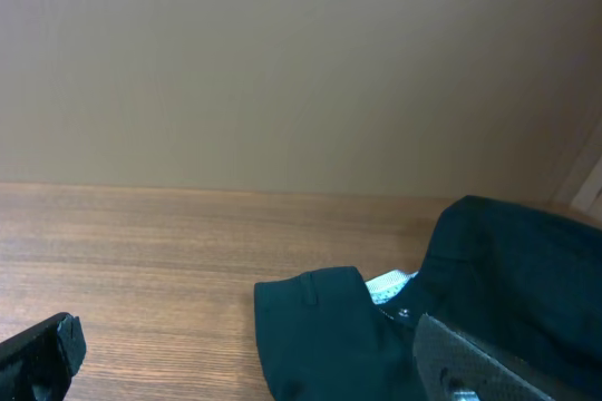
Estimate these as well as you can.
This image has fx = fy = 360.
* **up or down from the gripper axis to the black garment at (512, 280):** down
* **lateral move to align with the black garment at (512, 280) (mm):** right: 225
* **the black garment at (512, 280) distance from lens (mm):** 308
